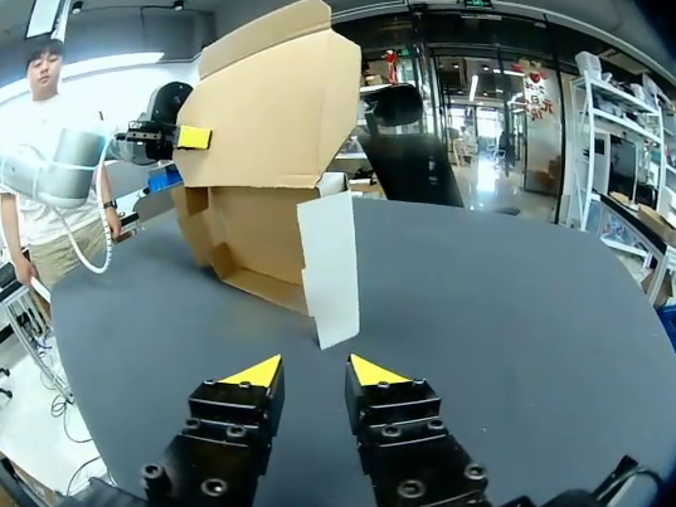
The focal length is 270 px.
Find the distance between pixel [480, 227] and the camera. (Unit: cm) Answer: 45.3 centimetres
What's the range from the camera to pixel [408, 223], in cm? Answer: 49.0 centimetres
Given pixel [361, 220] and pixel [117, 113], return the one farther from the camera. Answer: pixel [117, 113]
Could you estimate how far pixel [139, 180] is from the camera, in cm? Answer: 230.5 centimetres
